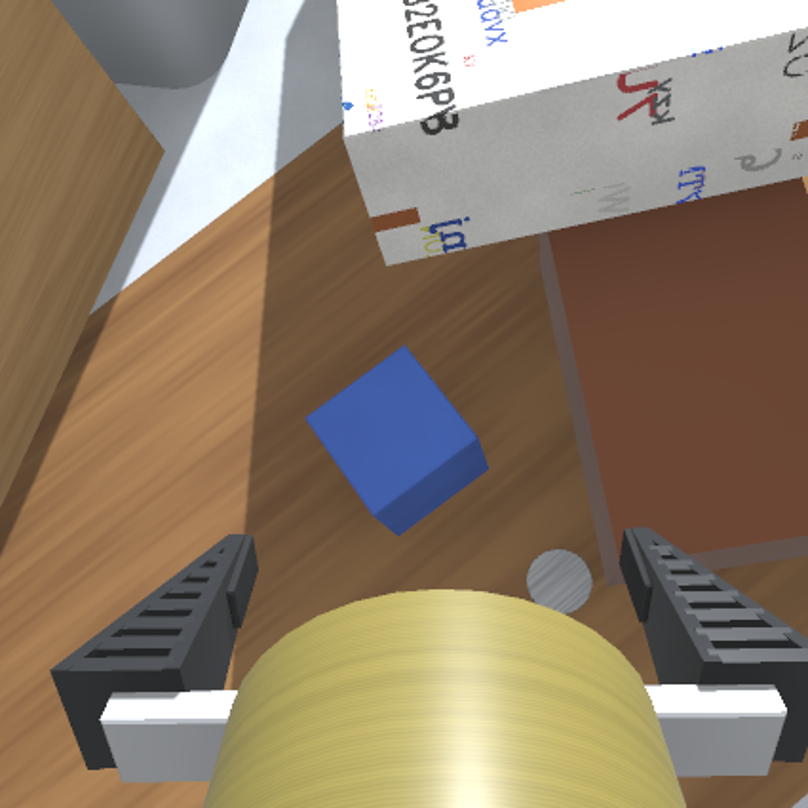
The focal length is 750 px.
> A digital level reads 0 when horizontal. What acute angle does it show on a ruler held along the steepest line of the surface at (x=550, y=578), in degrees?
0
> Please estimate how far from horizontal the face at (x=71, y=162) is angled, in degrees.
90
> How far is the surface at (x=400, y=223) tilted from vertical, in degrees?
14
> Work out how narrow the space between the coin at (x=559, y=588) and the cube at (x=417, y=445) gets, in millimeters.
31
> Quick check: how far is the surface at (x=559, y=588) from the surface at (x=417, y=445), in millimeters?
62
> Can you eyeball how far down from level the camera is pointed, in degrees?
67
